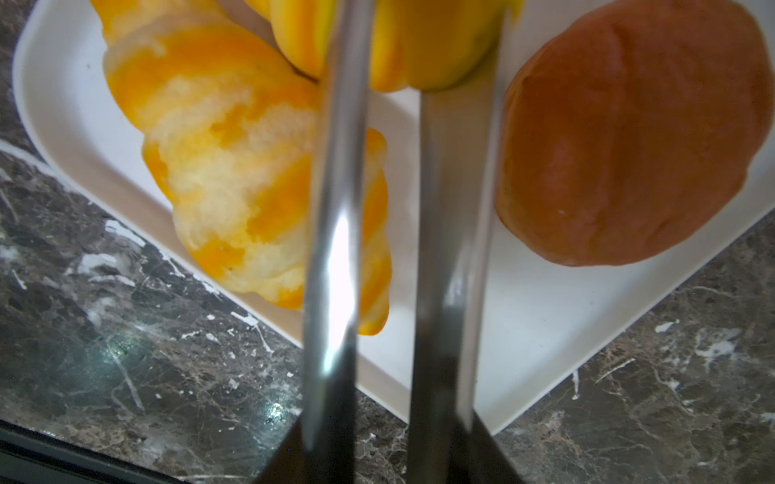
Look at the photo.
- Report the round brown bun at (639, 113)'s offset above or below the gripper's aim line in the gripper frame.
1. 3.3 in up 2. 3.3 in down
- 1
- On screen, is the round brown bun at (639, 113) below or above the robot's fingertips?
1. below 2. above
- 2
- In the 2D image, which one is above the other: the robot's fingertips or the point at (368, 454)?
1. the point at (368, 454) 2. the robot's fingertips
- 2
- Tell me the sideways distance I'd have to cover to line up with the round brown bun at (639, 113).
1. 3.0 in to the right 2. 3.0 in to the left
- 1
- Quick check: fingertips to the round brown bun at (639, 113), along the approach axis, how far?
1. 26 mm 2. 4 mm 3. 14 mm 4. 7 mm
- 1
